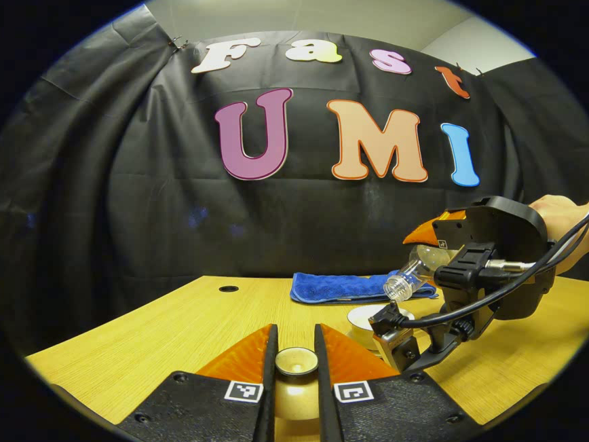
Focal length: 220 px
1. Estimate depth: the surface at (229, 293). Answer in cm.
50.2 cm
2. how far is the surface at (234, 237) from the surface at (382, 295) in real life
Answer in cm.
46.6 cm
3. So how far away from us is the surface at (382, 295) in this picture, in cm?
39.7 cm
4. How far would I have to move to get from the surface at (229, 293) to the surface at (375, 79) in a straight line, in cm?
97.1 cm
